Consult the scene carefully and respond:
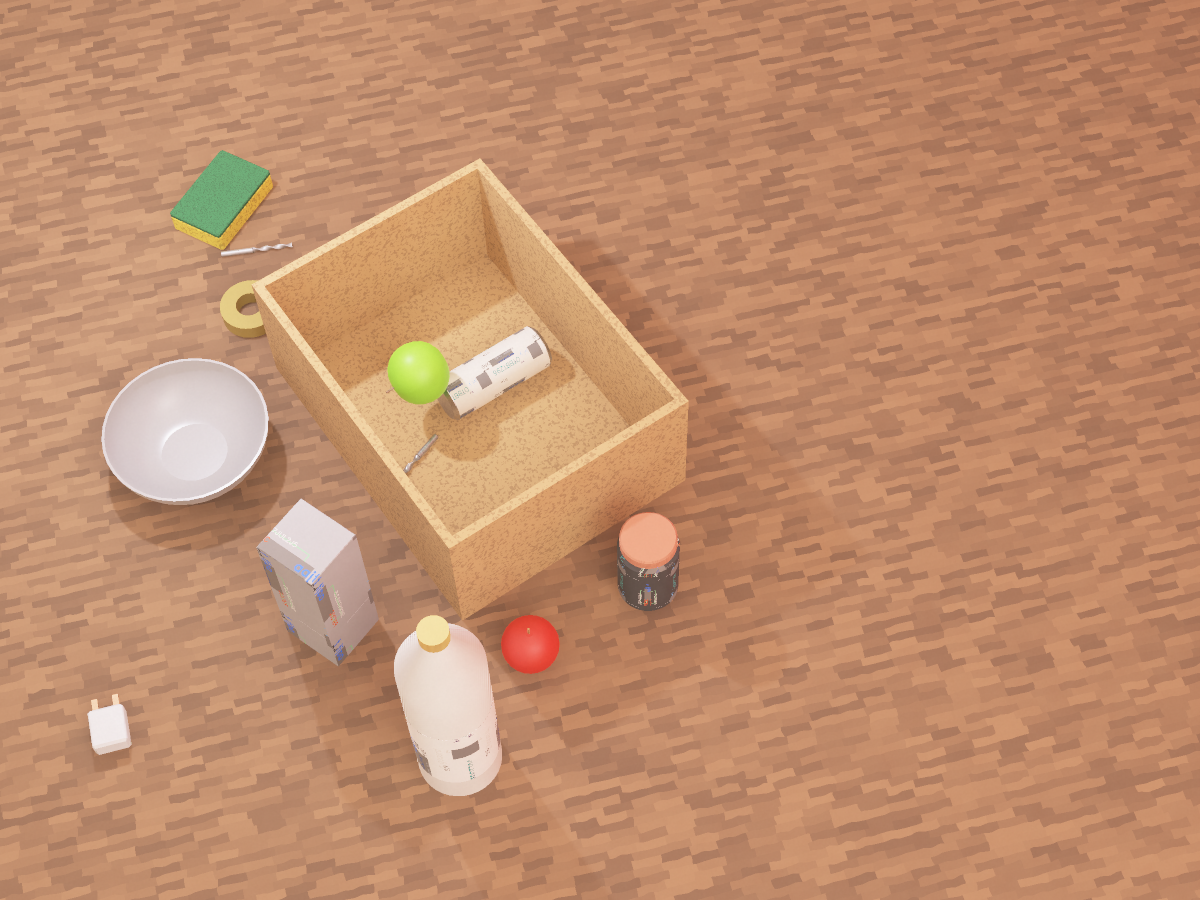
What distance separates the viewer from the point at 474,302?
229.4 centimetres

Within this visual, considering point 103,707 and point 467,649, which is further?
point 103,707

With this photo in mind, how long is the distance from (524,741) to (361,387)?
1.576 feet

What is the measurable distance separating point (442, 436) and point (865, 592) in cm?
51.1

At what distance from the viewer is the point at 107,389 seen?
7.365 feet

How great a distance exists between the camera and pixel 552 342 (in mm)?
2264

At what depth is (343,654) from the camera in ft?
6.745

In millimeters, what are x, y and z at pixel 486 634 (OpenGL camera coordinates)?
(-123, -199, -2079)

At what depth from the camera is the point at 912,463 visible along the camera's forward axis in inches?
85.69

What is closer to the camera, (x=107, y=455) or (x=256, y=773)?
(x=256, y=773)

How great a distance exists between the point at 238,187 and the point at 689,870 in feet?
3.290

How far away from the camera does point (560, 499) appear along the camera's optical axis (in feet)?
6.602

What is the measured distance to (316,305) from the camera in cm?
219.2

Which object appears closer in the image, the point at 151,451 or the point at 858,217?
the point at 151,451

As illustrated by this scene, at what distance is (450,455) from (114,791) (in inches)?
20.44

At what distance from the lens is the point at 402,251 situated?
221.6cm

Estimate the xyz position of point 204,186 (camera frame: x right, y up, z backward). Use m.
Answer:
(-0.484, 0.322, -2.353)
